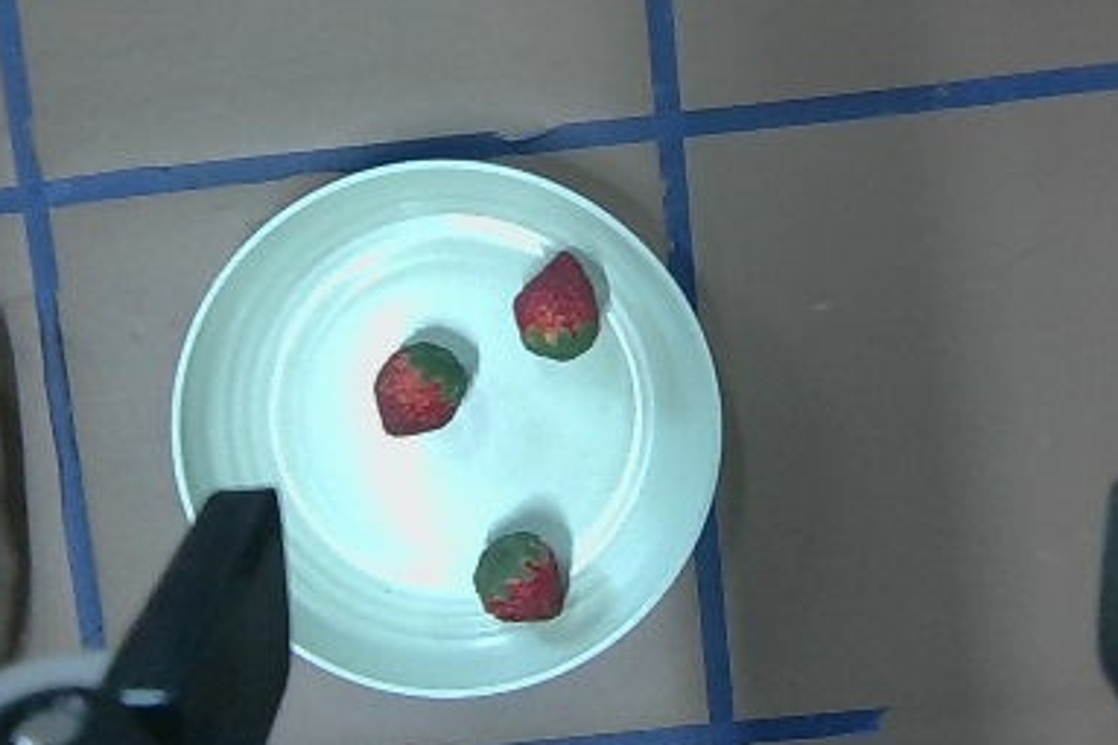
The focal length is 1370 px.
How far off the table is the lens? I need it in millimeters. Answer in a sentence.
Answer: The camera is at 502 mm.
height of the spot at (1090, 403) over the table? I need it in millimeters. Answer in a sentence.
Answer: Its height is 0 mm.
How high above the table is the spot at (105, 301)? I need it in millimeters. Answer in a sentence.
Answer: Its height is 0 mm.
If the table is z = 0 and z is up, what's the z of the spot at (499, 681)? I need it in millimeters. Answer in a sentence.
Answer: Its height is 23 mm.
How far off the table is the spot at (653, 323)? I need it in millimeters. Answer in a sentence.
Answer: Its height is 17 mm.
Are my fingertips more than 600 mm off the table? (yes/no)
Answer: No.
